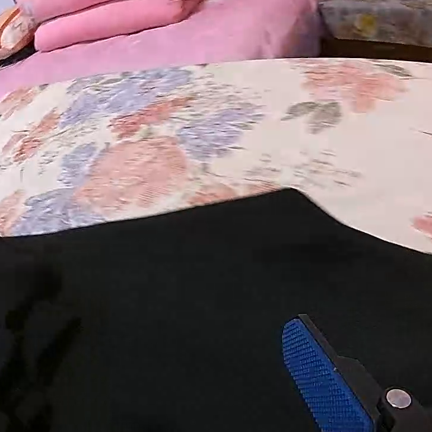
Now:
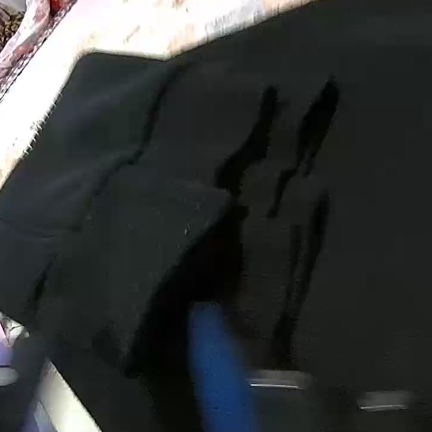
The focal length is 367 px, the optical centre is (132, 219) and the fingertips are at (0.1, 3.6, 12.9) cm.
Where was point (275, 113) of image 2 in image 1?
[22, 344]
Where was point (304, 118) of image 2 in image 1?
[42, 351]
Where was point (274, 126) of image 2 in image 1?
[23, 353]
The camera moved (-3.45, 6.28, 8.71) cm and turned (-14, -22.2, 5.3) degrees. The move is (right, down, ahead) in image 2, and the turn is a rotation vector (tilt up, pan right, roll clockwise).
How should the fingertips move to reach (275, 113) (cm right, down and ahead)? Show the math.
Match in image 1: (22, 344)
Lens distortion: too large to triangulate
Depth ≈ 14.7 cm
Right of the camera ≈ 6.2 cm
Down from the camera ≈ -4.6 cm
Offset = (right, down, depth) - fingertips = (6.2, -4.6, 14.7) - (0.1, 3.6, 12.9) = (6.1, -8.2, 1.8) cm
Between the fingers? no
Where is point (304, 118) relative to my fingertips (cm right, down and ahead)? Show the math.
Match in image 1: (42, 351)
Lens distortion: too large to triangulate
Depth ≈ 13.5 cm
Right of the camera ≈ 7.1 cm
Down from the camera ≈ -4.1 cm
Offset = (right, down, depth) - fingertips = (7.1, -4.1, 13.5) - (0.1, 3.6, 12.9) = (7.0, -7.7, 0.6) cm
Between the fingers? no
